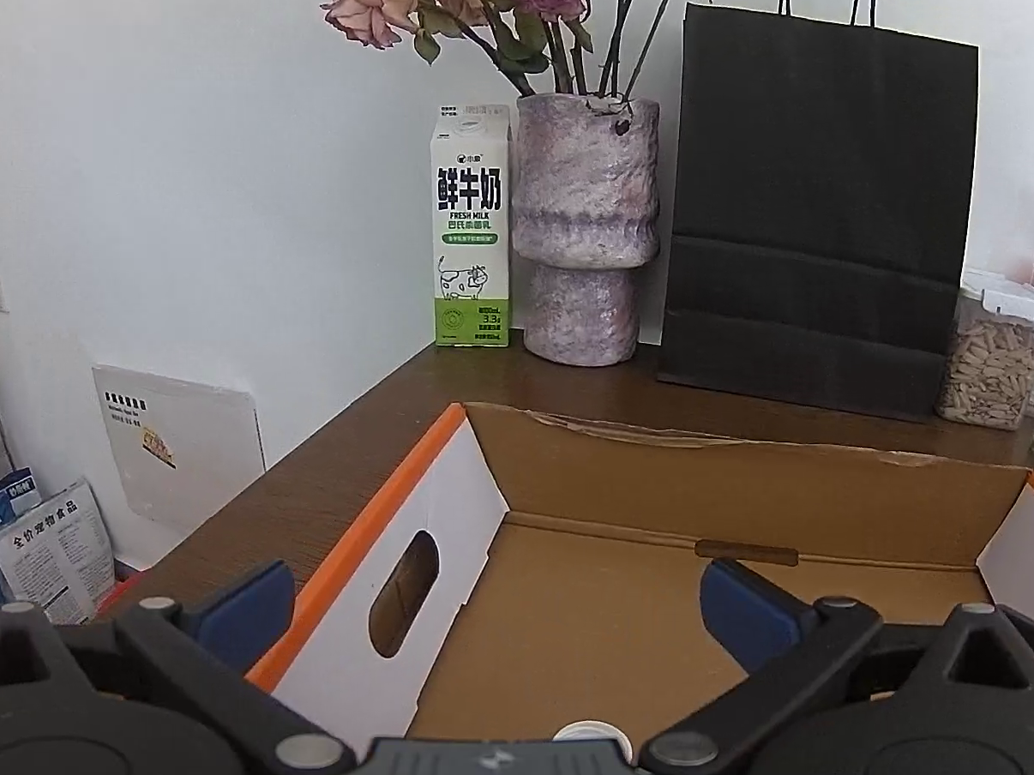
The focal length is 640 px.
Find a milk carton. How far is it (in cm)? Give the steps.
Location: (472, 132)
Endpoints: (433, 226), (508, 225)
Size in the image = sqrt((508 - 433)^2 + (226 - 225)^2) = 75 px
Real size ≈ 7.2 cm
Distance = focal length * real size / size in the image = 640 * 7.2 / 75 = 61.4 cm
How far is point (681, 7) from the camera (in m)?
0.51
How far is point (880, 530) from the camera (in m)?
0.31
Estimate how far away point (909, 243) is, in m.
0.44
